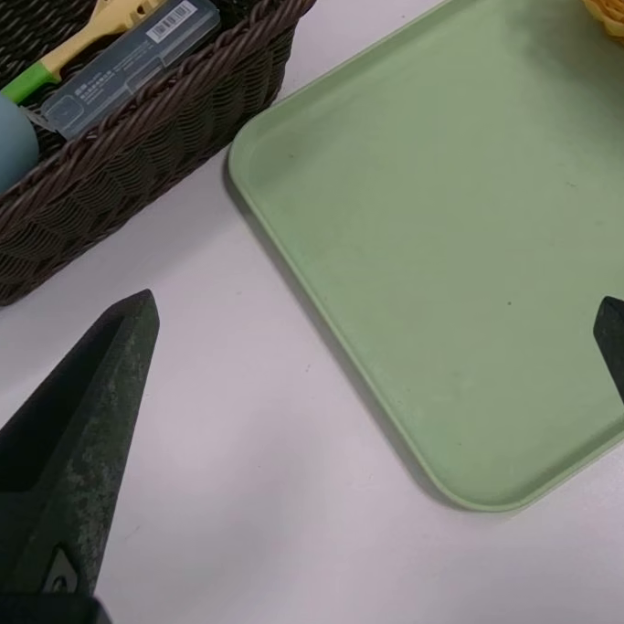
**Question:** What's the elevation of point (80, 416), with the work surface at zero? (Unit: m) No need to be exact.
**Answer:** 0.23

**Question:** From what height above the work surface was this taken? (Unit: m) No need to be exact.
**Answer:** 0.31

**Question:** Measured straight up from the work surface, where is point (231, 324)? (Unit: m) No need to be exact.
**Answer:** 0.00

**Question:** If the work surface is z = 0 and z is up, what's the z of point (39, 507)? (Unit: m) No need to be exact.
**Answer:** 0.24

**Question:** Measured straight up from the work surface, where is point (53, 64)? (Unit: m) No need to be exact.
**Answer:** 0.03

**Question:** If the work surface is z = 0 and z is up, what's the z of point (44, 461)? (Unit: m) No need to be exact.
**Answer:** 0.24

